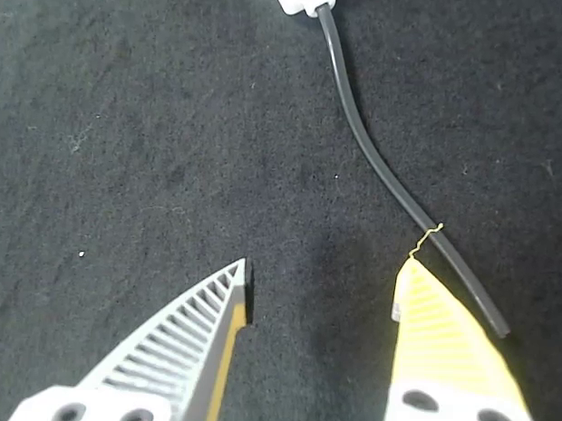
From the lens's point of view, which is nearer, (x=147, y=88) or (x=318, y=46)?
(x=318, y=46)

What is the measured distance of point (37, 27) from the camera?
219 millimetres

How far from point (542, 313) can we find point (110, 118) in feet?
0.622

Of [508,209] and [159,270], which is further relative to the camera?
[159,270]

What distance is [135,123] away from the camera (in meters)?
0.189

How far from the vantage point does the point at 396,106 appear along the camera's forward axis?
155 millimetres

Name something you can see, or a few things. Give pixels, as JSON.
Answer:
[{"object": "white connector", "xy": [302, 1]}, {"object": "black cable", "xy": [370, 146]}]

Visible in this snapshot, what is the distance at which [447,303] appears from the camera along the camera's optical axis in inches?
3.77

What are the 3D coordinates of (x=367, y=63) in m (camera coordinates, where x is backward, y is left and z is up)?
(-0.161, -0.034, 0.057)

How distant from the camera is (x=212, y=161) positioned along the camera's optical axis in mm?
174

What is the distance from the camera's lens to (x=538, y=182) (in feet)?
0.450

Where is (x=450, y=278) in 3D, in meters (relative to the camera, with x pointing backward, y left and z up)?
(-0.140, -0.056, -0.023)

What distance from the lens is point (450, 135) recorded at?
0.485 ft

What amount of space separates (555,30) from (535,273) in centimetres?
8.5

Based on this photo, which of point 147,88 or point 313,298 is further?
point 147,88

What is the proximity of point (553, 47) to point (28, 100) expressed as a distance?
0.235 meters

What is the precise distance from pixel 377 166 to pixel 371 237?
0.086 feet

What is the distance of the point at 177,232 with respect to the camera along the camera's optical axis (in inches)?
6.81
